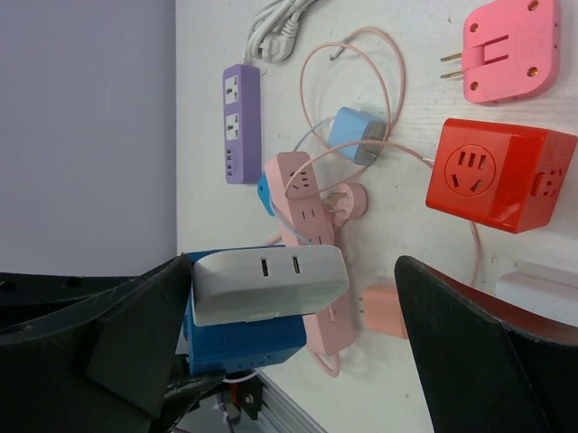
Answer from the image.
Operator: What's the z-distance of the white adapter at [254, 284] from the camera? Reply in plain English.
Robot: The depth of the white adapter at [254, 284] is 13.9 centimeters.
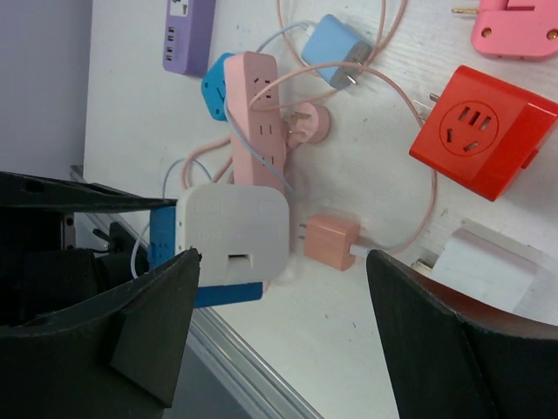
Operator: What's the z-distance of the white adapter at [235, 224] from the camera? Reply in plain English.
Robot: The depth of the white adapter at [235, 224] is 19.2 centimeters.
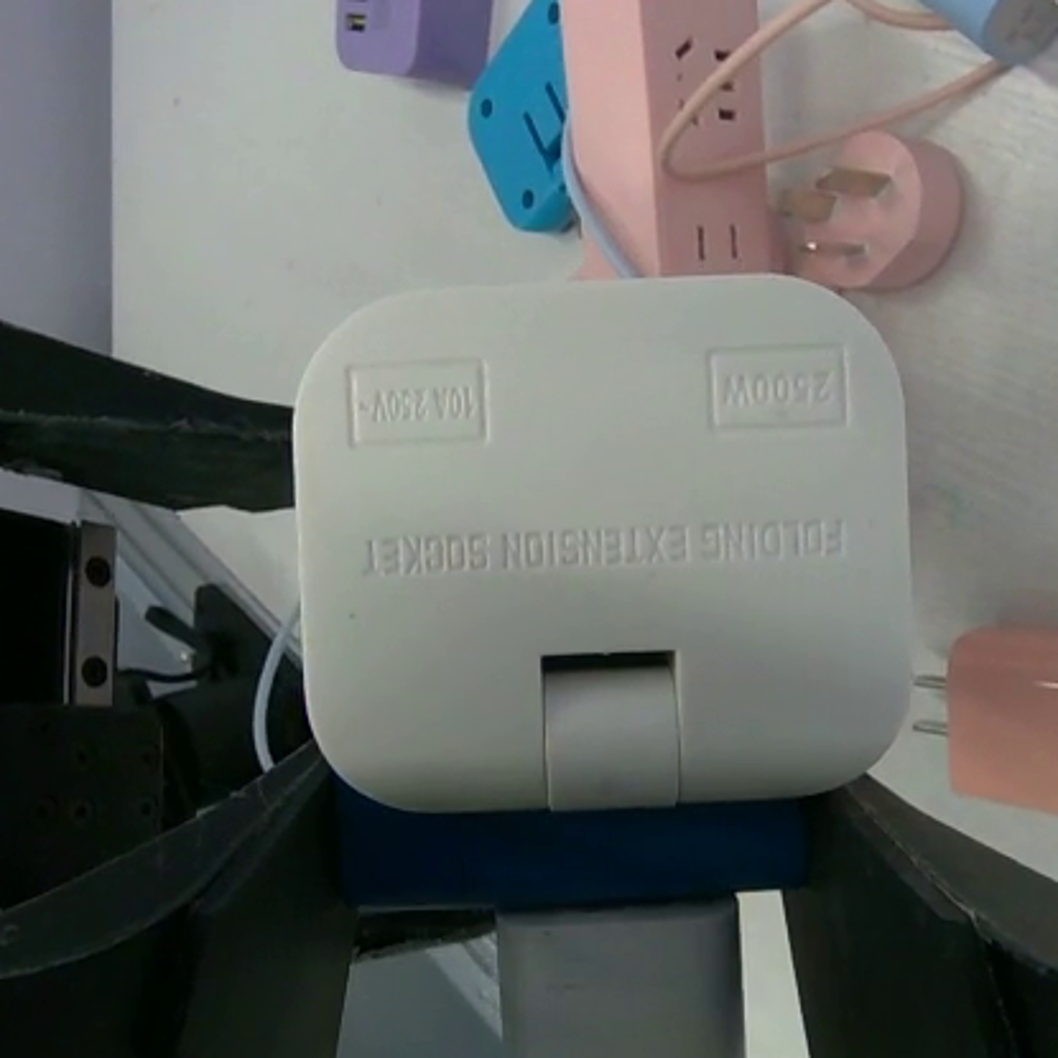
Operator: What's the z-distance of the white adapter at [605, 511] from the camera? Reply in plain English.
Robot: The depth of the white adapter at [605, 511] is 10.2 centimeters.
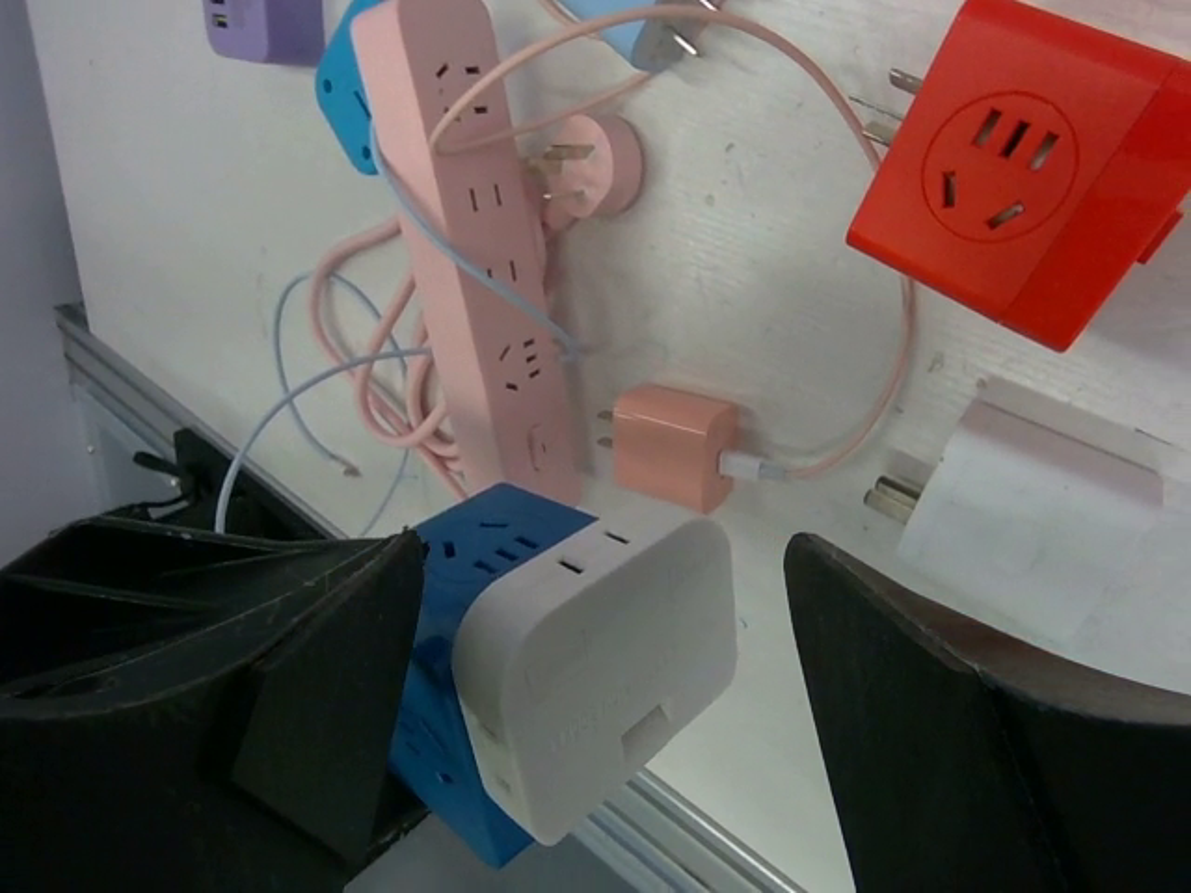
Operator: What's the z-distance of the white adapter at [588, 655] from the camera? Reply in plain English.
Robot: The depth of the white adapter at [588, 655] is 13.9 centimeters.
